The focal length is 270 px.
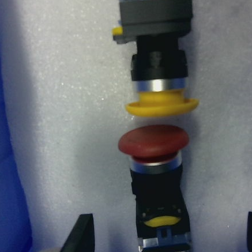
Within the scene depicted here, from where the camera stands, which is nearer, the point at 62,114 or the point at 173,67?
the point at 173,67

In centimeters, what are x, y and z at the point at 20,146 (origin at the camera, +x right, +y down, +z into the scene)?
(-6.5, 1.3, 17.1)

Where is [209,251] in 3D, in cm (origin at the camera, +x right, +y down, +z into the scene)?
(5.9, 8.9, 18.6)

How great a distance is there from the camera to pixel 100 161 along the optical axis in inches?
6.77

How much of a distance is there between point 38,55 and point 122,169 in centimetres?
8.5

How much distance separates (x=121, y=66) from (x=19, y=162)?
8.8cm

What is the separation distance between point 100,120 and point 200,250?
0.116 m

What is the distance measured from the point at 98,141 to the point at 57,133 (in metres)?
0.025

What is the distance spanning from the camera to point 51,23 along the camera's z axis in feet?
0.502

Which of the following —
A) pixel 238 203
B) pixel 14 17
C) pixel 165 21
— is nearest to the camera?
pixel 165 21

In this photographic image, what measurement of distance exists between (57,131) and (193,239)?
4.65 inches

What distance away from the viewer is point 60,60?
158 millimetres

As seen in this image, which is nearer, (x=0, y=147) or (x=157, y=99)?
(x=157, y=99)

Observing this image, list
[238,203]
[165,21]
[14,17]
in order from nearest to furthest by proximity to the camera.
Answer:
1. [165,21]
2. [14,17]
3. [238,203]

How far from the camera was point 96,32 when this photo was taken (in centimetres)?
15.3

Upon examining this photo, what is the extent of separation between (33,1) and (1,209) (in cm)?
12.1

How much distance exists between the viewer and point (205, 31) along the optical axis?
0.492ft

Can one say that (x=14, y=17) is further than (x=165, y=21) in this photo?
Yes

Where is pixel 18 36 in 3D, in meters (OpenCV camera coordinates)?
(-0.060, -0.050, 0.155)

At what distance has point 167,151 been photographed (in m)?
0.134

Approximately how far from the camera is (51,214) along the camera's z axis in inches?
7.18

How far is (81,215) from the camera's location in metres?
0.148

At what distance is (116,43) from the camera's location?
0.506 feet
